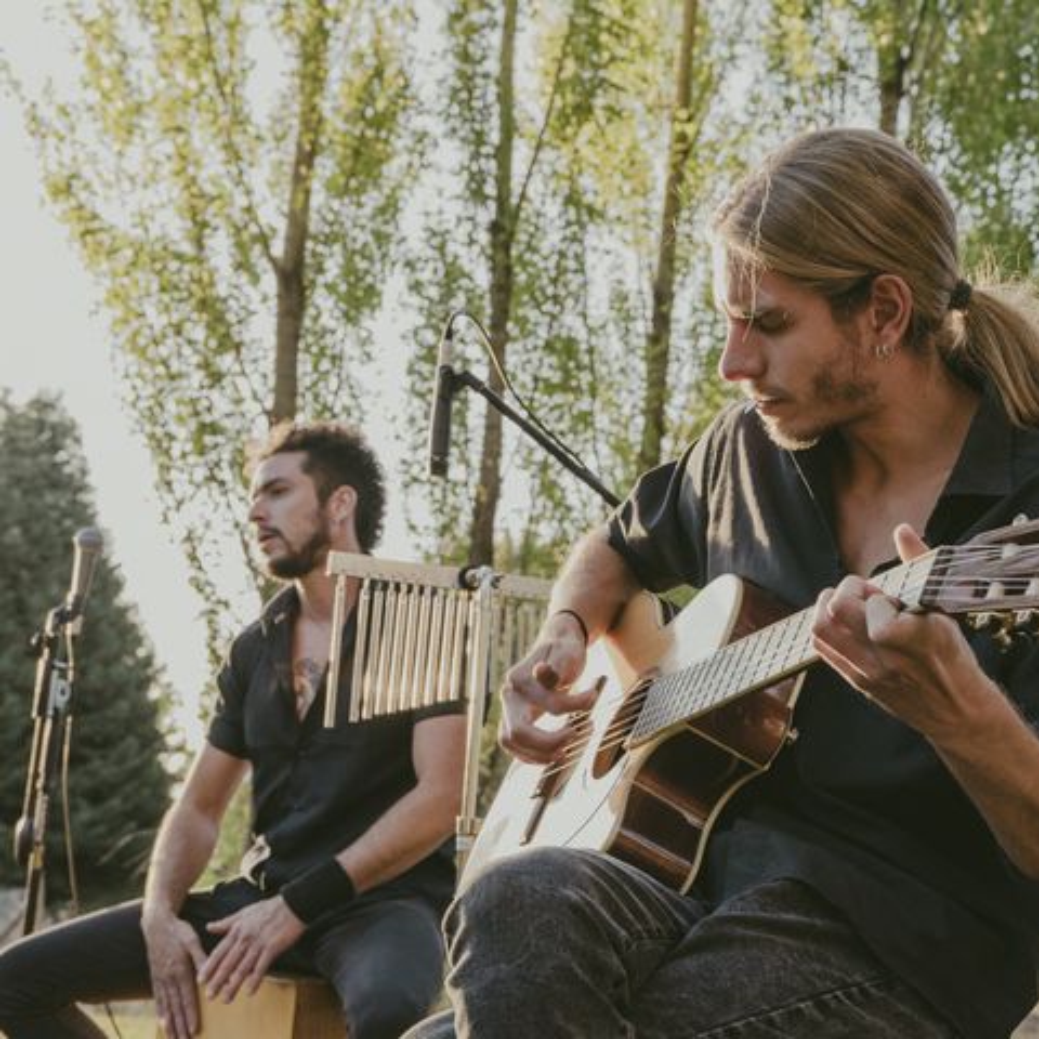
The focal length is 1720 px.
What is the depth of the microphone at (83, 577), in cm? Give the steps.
Opposite edges: (89, 525), (79, 616)
True size parallel to the image plane ≈ 29.1 cm
Size in the image = sqrt((89 - 79)^2 + (616 - 525)^2) = 92 px
Depth = focal length * true size / size in the image = 1720 * 29.1 / 92 = 544.0 cm
